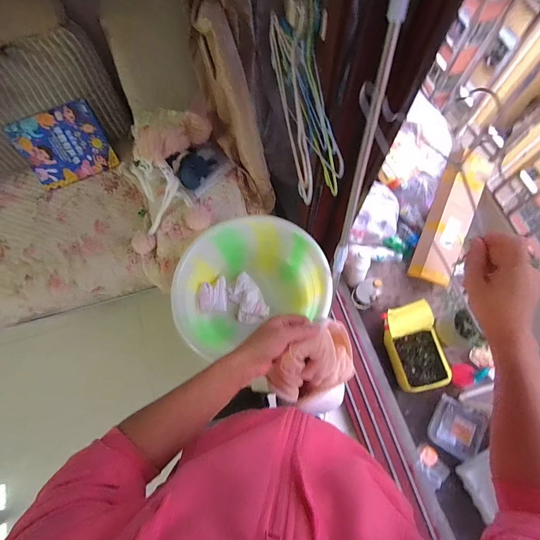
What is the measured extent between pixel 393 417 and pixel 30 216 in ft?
5.354

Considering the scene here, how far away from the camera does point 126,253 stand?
1.041 m

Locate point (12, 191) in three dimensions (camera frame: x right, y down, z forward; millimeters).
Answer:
(-1005, -306, 1152)

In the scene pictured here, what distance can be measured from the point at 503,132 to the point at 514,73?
226 millimetres

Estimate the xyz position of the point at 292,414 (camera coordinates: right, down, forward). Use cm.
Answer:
(2.9, 18.9, 38.6)

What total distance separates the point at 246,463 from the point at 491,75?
174.7 cm

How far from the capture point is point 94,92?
3.663 ft

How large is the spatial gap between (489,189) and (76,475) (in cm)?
180.0

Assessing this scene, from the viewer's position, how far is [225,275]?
3.438 feet

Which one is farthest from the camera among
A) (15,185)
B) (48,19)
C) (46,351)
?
(46,351)

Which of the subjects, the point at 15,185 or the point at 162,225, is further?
the point at 15,185

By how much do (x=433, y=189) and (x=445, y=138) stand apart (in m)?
0.348

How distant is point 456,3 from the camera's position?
38.0 cm

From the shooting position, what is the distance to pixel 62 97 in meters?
1.055

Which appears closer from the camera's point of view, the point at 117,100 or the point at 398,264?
the point at 117,100

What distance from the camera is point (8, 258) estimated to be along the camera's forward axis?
1.061 m

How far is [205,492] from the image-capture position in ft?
0.792

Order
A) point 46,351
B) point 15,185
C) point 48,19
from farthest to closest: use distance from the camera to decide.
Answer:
point 46,351 → point 15,185 → point 48,19

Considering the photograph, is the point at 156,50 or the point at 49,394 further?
the point at 49,394

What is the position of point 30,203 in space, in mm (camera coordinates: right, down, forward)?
(-913, -254, 1123)

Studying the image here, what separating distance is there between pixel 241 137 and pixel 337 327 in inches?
26.85

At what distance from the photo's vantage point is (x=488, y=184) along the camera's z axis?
4.685 ft

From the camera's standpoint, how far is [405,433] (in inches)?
47.49
